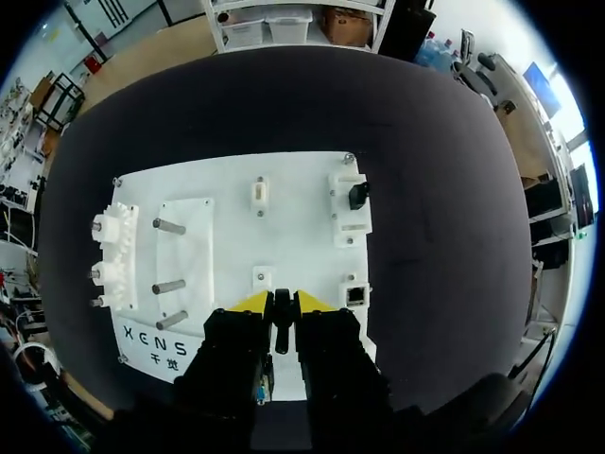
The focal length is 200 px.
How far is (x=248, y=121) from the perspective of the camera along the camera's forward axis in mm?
203

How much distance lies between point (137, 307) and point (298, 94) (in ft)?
1.03

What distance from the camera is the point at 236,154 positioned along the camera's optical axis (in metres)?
0.20

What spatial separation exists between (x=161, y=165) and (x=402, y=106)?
320mm

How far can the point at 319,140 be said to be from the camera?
0.649 ft

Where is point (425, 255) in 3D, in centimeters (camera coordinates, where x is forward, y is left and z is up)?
(17.6, -14.3, -3.7)

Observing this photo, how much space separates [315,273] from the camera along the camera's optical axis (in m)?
0.17

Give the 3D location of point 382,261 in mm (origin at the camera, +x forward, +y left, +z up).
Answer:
(176, -87, -39)

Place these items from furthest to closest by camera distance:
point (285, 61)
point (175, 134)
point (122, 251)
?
point (285, 61), point (175, 134), point (122, 251)

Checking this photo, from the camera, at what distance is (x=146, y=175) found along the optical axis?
185mm

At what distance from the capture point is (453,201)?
187 mm

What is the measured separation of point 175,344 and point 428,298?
0.27 metres

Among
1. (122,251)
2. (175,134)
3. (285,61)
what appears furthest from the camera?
(285,61)

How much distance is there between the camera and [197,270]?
16.2 centimetres

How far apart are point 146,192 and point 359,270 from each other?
0.24 metres

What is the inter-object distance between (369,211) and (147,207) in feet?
0.73

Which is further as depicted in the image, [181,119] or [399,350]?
[181,119]

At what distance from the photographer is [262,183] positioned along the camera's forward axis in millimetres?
168

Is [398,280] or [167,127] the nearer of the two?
[398,280]

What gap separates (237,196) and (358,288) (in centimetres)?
13.3

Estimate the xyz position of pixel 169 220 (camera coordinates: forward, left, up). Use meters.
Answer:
(0.170, 0.119, 0.000)

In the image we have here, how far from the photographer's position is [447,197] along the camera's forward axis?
0.19 m
